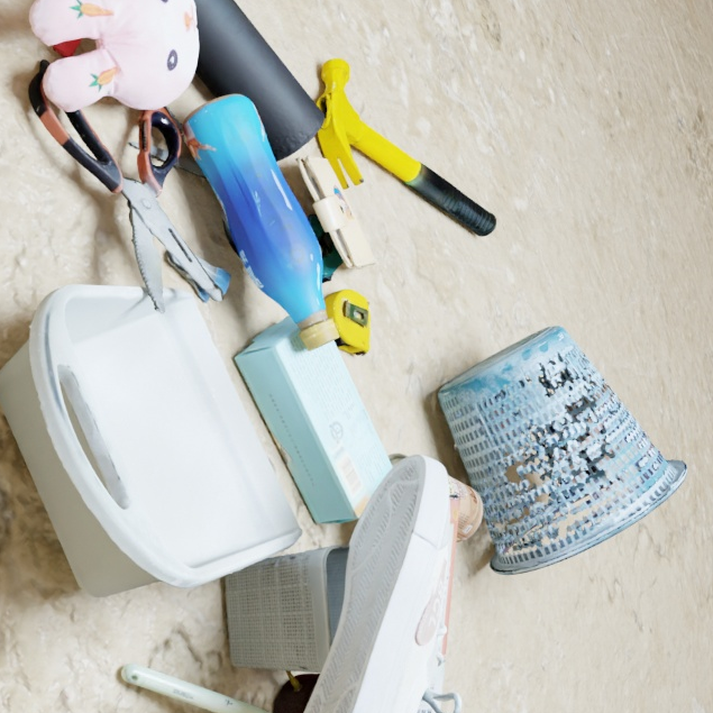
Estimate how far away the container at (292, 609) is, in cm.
79.4
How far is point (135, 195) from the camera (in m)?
0.778
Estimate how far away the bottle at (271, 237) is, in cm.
85.5
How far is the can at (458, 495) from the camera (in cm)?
99.4
